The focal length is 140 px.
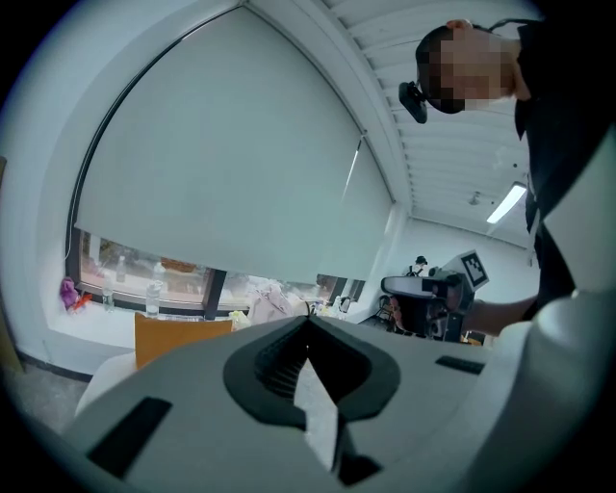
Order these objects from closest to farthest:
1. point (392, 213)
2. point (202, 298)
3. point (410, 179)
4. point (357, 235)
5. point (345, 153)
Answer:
point (202, 298) < point (345, 153) < point (357, 235) < point (410, 179) < point (392, 213)

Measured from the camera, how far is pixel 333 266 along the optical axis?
161.5cm

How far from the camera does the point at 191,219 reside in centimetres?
62.6

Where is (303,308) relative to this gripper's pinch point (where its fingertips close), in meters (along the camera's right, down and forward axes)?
(-0.043, 0.479, 1.057)

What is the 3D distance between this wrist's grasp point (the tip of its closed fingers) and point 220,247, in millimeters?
831

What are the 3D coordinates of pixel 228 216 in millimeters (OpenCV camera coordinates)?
(-450, -167, 757)

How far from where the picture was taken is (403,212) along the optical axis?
2792 millimetres

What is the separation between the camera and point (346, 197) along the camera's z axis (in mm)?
1490

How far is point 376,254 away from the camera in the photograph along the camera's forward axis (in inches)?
103.43

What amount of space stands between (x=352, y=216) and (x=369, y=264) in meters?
1.174

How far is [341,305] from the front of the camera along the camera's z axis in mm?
1894

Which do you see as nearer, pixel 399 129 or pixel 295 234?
pixel 295 234

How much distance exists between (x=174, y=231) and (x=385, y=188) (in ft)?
9.050

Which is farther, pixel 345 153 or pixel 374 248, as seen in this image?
pixel 374 248

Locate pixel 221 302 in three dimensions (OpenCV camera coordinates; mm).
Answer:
(-684, 456, 1014)

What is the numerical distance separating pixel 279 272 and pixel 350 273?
1236 mm

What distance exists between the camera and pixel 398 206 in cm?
267.5

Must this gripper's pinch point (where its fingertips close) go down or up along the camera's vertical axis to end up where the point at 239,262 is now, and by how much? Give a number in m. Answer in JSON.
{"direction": "down", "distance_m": 0.052}

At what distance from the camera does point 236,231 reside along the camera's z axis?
80.6cm

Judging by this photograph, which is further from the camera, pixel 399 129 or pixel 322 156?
pixel 399 129

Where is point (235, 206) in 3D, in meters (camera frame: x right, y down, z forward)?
(-0.416, -0.225, 0.769)

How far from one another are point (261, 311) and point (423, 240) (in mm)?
3705

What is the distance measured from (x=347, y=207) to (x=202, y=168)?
1.362 metres

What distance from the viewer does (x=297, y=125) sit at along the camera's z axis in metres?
0.881

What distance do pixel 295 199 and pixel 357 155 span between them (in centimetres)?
103.8

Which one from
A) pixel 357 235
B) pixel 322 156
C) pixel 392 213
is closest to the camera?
pixel 322 156

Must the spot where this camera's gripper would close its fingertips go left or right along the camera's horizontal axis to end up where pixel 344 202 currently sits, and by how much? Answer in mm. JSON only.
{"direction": "right", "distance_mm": 373}
